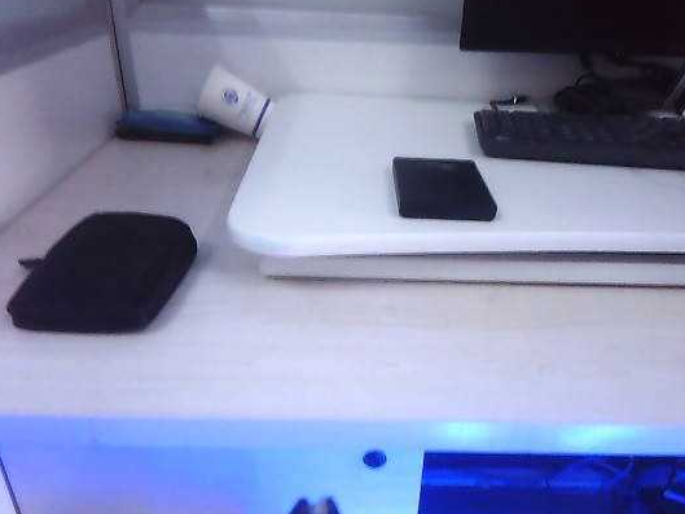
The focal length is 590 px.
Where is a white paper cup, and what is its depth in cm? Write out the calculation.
Position in the image: (233, 102)
Edge pixels: (225, 126), (244, 82)
Apparent size = √((244 − 225)² + (126 − 82)²) = 48 px
Physical size ≈ 6.4 cm
Depth = focal length × physical size / apparent size = 590 × 6.4 / 48 = 78.7 cm
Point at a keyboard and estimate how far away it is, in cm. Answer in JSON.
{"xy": [683, 144], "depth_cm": 62.4}
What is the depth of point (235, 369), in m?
0.398
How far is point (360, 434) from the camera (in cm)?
37.0
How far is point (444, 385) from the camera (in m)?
0.397
